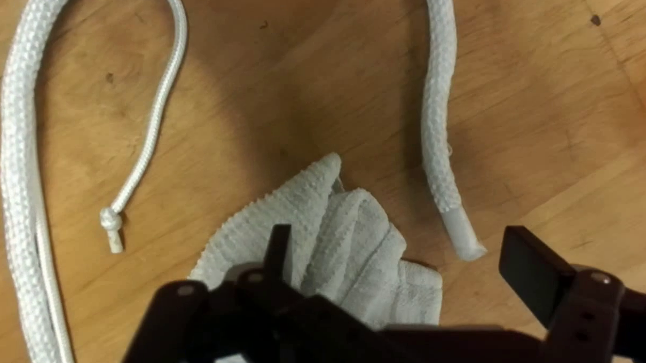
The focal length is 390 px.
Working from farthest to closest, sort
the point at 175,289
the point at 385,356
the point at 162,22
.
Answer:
the point at 162,22 > the point at 175,289 > the point at 385,356

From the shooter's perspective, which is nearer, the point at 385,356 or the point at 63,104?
the point at 385,356

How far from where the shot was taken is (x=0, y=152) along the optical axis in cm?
21.1

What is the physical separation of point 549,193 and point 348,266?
0.132 metres

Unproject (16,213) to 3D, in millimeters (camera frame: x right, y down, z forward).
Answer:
(-168, 17, 214)

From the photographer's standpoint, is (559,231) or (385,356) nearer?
(385,356)

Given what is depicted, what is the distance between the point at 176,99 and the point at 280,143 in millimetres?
64

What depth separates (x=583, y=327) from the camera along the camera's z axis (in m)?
0.087

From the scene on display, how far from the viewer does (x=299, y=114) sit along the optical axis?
226 millimetres

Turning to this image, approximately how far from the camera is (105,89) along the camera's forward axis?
0.223 m

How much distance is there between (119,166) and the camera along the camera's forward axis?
227 mm

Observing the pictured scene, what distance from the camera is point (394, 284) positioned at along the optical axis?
0.209 metres

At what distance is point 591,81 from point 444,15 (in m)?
0.094

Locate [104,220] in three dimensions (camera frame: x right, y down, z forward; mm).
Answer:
(-123, 22, 221)

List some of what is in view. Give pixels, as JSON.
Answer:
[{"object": "thick rope", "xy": [438, 113]}]

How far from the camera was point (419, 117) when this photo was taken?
22.6cm

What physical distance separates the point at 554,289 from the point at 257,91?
0.564ft

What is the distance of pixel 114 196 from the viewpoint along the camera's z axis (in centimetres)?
22.9
